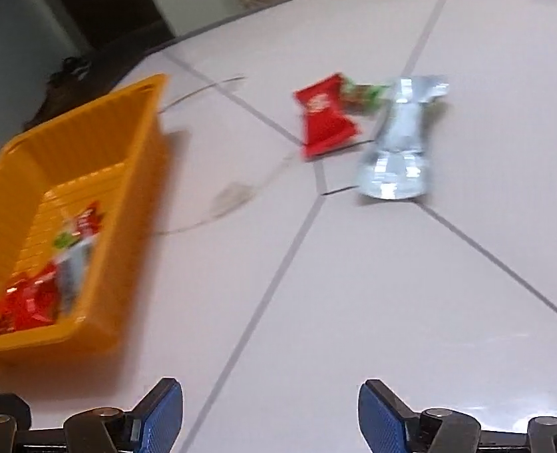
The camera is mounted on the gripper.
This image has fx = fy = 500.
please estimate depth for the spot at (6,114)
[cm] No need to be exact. 237cm
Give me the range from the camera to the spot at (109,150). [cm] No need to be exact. 48cm
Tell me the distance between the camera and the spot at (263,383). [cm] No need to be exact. 28cm
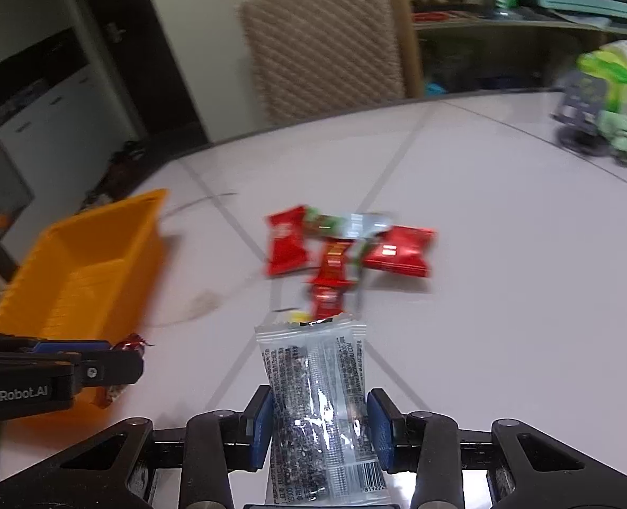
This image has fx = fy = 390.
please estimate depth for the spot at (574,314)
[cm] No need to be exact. 26cm
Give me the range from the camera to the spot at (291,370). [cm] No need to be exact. 14cm
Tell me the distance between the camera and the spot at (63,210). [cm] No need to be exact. 217cm
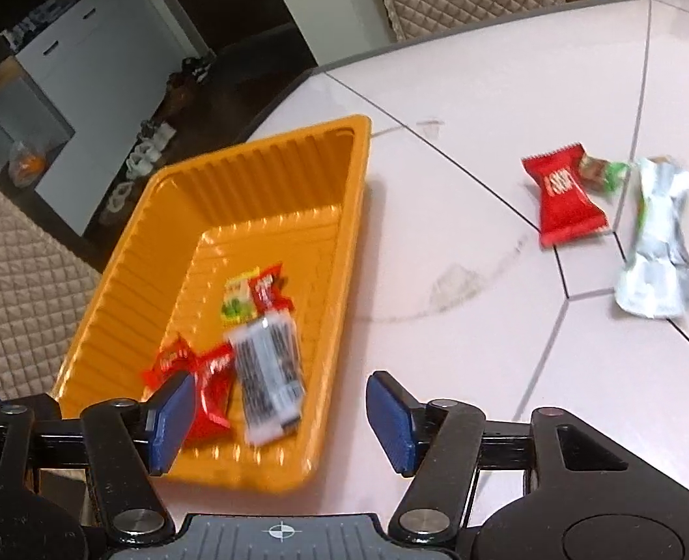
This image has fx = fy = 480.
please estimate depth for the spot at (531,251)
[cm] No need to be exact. 31cm
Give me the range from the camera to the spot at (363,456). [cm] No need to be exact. 27cm
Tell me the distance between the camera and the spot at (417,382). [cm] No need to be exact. 29cm
